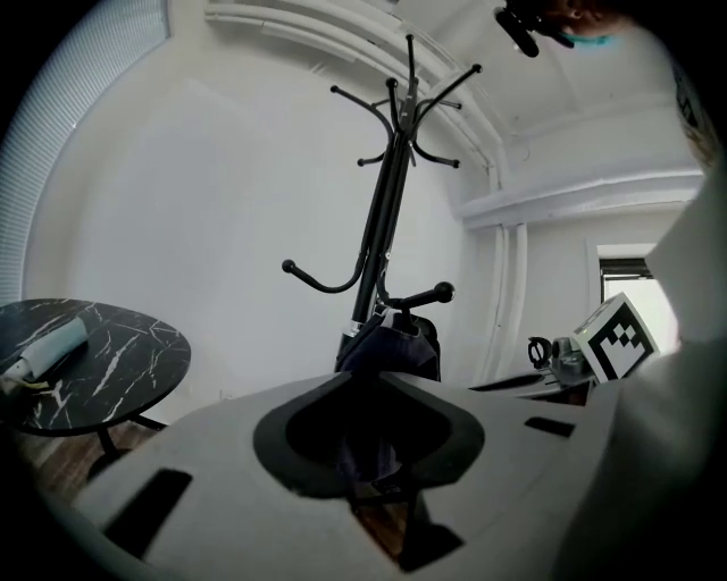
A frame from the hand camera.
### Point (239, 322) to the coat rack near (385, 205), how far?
2.6 ft

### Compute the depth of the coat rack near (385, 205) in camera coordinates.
0.9 ft

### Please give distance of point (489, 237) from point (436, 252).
2.3 ft

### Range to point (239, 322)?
2.3 ft

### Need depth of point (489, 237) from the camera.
4.7 ft

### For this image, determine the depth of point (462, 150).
4.6 ft

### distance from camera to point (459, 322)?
4.8 ft

